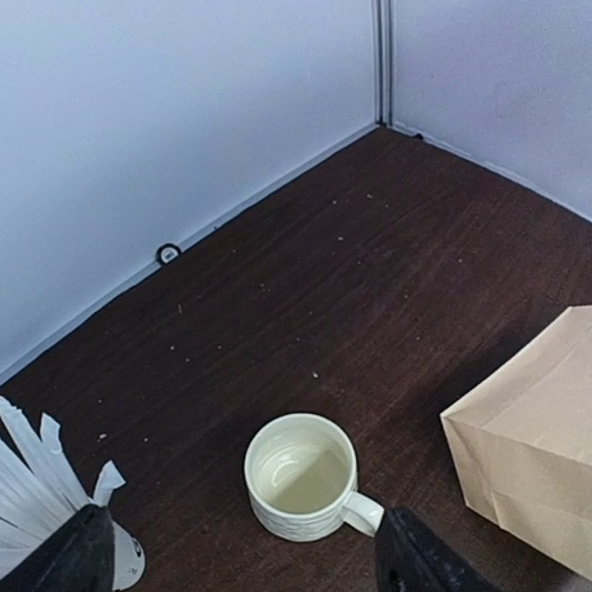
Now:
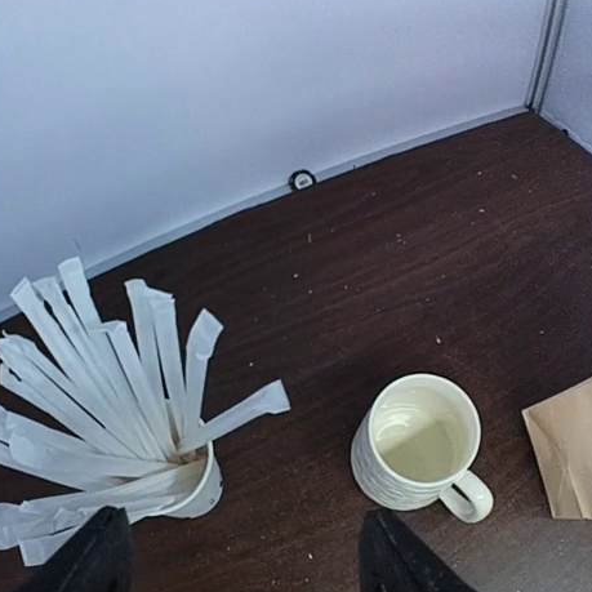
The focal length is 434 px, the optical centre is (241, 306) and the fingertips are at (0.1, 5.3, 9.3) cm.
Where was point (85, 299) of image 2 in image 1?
out of view
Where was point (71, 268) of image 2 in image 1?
out of view
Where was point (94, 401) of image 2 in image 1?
out of view
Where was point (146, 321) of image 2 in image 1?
[12, 429]
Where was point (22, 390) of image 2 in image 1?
out of view
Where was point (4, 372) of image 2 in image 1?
out of view
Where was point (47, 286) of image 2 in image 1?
out of view
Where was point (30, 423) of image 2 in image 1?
out of view
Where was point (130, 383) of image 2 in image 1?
[22, 482]
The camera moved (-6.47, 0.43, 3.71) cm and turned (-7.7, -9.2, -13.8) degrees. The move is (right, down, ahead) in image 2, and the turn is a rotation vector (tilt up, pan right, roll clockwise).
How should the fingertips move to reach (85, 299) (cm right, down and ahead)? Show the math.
In image 1: out of view, so can't triangulate
Depth by eye ~ 27.0 cm
Right of the camera ~ -10.1 cm
Down from the camera ~ -0.4 cm
Offset = (right, down, depth) - fingertips = (-10.1, -0.4, 27.0) - (0.1, 5.3, 9.3) = (-10.2, -5.7, 17.7) cm
Would the fingertips close on that exact spot? no
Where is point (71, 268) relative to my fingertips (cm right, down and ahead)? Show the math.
In image 1: out of view, so can't triangulate
Depth by eye ~ 26.3 cm
Right of the camera ~ -10.9 cm
Down from the camera ~ -2.4 cm
Offset = (right, down, depth) - fingertips = (-10.9, -2.4, 26.3) - (0.1, 5.3, 9.3) = (-11.0, -7.7, 17.0) cm
Would the fingertips close on that exact spot? no
